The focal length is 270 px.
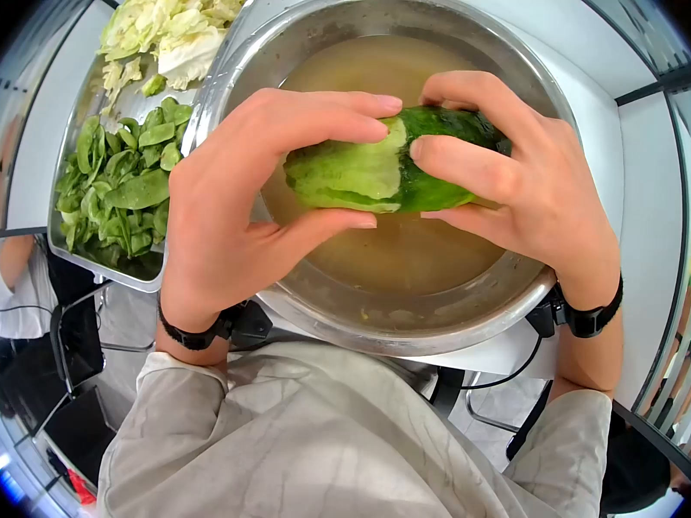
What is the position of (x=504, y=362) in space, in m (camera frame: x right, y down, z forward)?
(0.196, 0.126, 0.266)

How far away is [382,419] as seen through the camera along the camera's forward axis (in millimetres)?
264

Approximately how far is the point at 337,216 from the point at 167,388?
0.254m

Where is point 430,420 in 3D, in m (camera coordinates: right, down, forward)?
(0.083, 0.156, 0.215)

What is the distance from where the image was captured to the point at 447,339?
17.4 centimetres

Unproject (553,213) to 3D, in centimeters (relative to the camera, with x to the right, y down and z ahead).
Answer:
(10.5, -2.5, 10.3)

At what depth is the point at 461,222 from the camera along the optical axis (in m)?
0.171

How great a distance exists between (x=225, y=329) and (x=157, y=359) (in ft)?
0.433

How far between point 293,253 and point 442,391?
0.367 metres

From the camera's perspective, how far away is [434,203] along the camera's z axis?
13.8 cm

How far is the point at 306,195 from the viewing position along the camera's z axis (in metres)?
0.127

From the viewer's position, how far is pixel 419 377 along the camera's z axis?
418 mm

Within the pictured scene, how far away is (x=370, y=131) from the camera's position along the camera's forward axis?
0.302ft

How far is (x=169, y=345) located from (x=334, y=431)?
0.700 ft

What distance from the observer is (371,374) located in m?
0.290

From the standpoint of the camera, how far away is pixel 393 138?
4.43 inches

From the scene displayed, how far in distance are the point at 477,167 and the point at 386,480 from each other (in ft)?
0.735

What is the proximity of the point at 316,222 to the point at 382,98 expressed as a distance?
0.236ft
